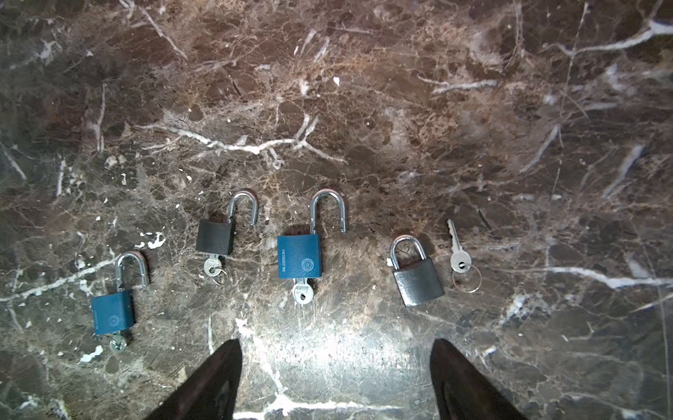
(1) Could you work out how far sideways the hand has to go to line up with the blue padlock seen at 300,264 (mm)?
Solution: The left/right gap between the gripper fingers and the blue padlock seen at 300,264 measures 26 mm to the left.
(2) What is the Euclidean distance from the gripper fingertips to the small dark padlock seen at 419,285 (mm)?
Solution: The separation between the fingertips and the small dark padlock seen at 419,285 measures 109 mm.
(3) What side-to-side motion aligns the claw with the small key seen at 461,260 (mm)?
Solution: The left/right displacement of the small key seen at 461,260 relative to the tool tip is 103 mm to the right.
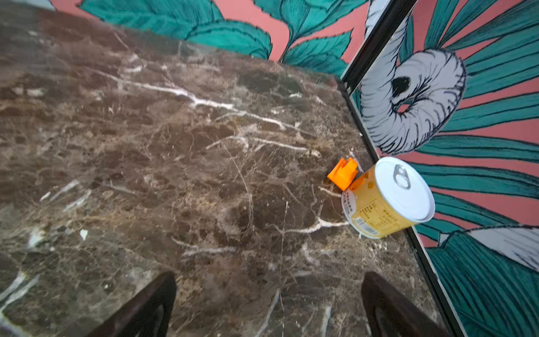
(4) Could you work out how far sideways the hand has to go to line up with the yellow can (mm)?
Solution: The left/right gap between the gripper fingers and the yellow can measures 126 mm to the right.
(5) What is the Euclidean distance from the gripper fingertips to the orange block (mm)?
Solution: The separation between the fingertips and the orange block measures 194 mm.
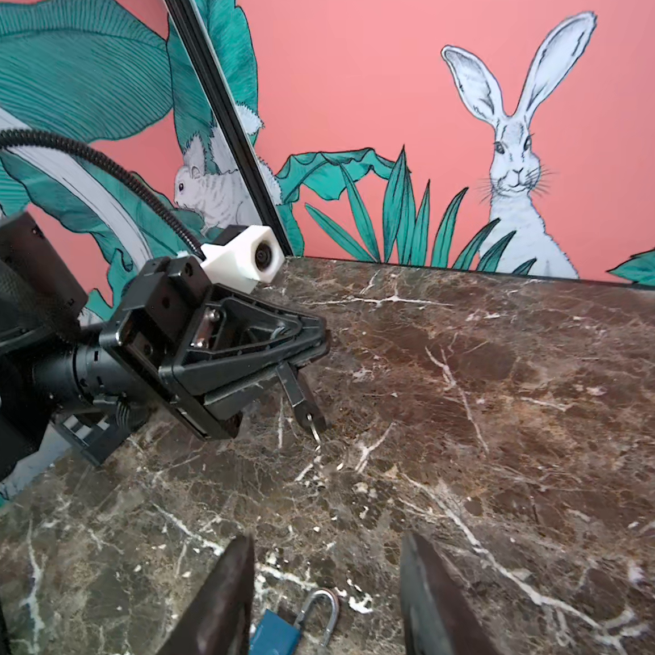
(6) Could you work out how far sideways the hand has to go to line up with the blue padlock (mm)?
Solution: The left/right gap between the gripper fingers and the blue padlock measures 36 mm to the left.
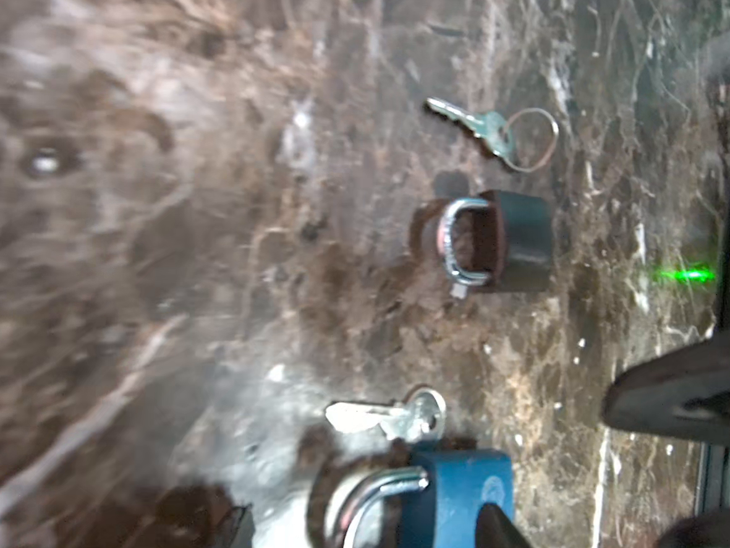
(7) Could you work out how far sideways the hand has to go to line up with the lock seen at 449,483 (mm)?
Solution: The left/right gap between the gripper fingers and the lock seen at 449,483 measures 26 mm to the right.
